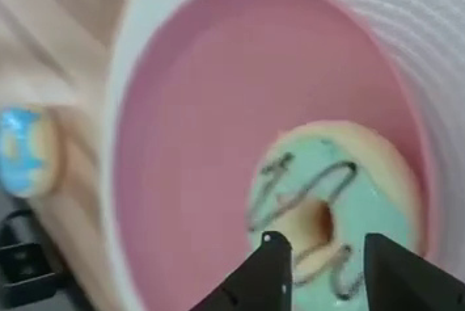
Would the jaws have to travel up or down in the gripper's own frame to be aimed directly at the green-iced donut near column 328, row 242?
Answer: down
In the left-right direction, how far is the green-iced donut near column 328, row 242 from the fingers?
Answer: 6 millimeters to the right
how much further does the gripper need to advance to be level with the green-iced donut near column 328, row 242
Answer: 51 millimeters
